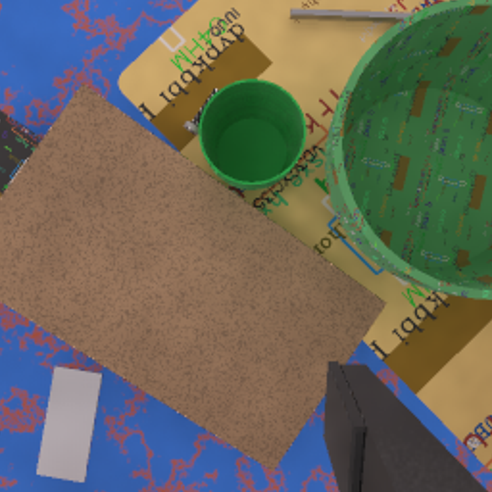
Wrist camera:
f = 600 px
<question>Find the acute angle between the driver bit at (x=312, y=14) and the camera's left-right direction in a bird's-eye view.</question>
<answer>3°</answer>
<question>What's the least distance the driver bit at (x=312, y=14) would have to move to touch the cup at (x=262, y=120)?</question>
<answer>7 cm</answer>
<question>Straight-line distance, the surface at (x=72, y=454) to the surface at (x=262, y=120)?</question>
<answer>25 cm</answer>
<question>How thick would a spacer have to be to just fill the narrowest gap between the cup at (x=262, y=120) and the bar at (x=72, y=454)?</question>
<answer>15 cm</answer>
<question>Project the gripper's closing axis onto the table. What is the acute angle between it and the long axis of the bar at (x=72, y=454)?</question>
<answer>82°</answer>
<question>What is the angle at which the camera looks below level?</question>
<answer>87°</answer>
